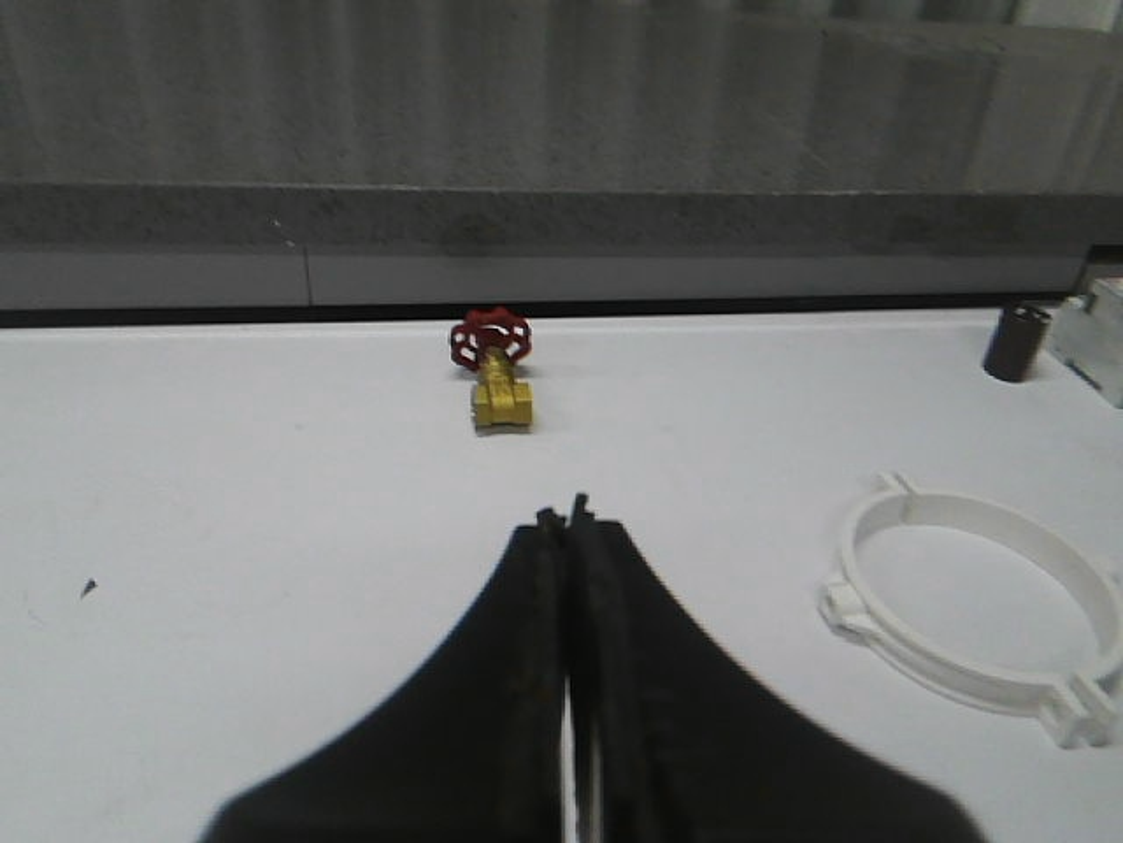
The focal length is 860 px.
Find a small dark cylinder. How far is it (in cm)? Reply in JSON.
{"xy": [1015, 341], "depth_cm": 57.1}
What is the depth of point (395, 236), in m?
0.564
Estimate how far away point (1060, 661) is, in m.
0.387
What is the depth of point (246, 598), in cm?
38.6
